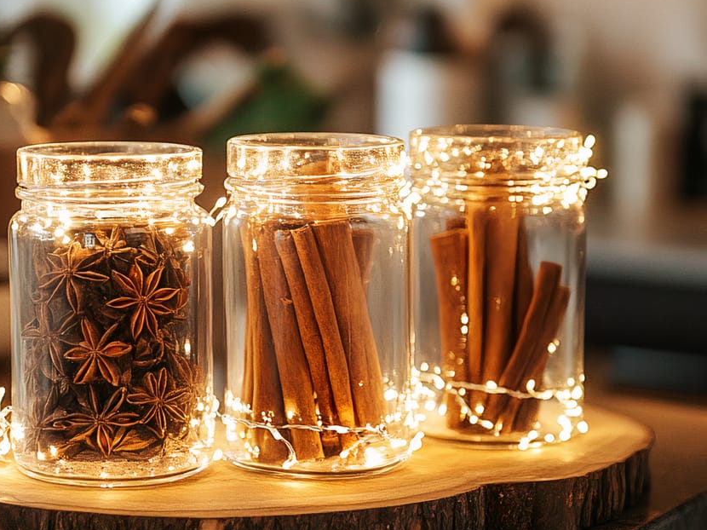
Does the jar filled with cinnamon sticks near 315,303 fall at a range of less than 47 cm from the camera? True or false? false
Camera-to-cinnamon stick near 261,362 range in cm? 83.0
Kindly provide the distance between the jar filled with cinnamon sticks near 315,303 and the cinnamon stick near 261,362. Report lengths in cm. 3.2
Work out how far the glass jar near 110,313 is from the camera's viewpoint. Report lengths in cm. 80.0
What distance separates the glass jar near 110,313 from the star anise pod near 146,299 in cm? 1.5
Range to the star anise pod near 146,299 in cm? 80.5
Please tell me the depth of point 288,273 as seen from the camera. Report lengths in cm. 82.0
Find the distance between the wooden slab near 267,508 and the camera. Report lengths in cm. 79.4
